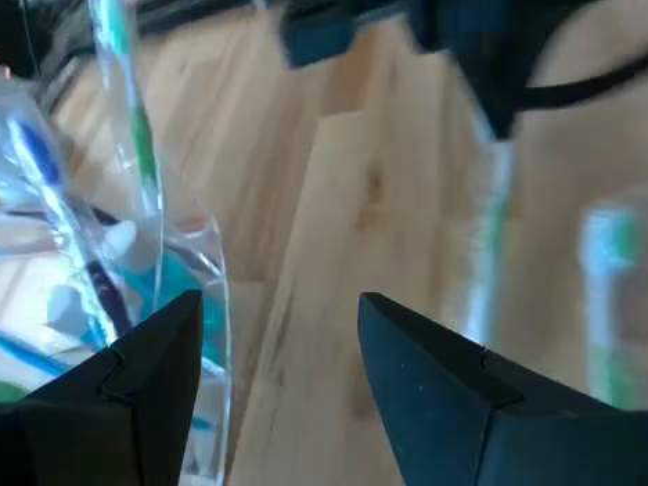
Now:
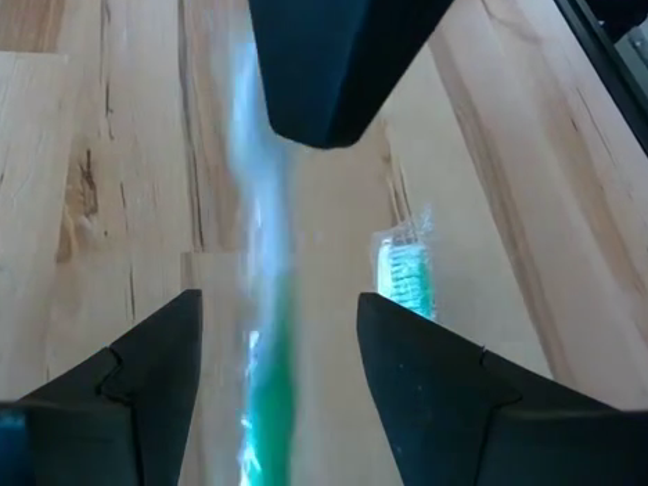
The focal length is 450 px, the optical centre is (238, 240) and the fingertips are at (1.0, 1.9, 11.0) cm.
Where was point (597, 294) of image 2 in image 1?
out of view
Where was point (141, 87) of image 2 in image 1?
[413, 121]
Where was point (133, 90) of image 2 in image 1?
[408, 123]
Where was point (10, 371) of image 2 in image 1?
[332, 284]
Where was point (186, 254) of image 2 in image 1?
[437, 221]
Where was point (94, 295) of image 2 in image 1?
[378, 246]
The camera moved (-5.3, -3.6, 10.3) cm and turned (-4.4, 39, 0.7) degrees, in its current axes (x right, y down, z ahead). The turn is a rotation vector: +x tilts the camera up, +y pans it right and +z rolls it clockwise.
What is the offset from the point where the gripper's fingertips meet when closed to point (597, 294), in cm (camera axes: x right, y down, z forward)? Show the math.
In image 1: out of view, so can't triangulate
Depth ≈ 17.7 cm
Right of the camera ≈ 14.3 cm
Down from the camera ≈ 2.1 cm
From the fingertips = (right, down, depth) - fingertips = (14.3, 2.1, 17.7) - (1.0, 1.9, 11.0) = (13.3, 0.2, 6.7) cm
Would closing now pinch that exact spot? no
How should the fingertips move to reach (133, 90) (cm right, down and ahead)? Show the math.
In image 1: (408, 123)
Lens distortion: too large to triangulate
Depth ≈ 19.9 cm
Right of the camera = (x - centre x) × depth / focal length = (133 - 238) × 19.9 / 450 = -4.6 cm
Down from the camera = (y - centre y) × depth / focal length = (90 - 240) × 19.9 / 450 = -6.6 cm
From the fingertips = (right, down, depth) - fingertips = (-4.6, -6.6, 19.9) - (1.0, 1.9, 11.0) = (-5.6, -8.5, 8.9) cm
Would closing now pinch that exact spot? no
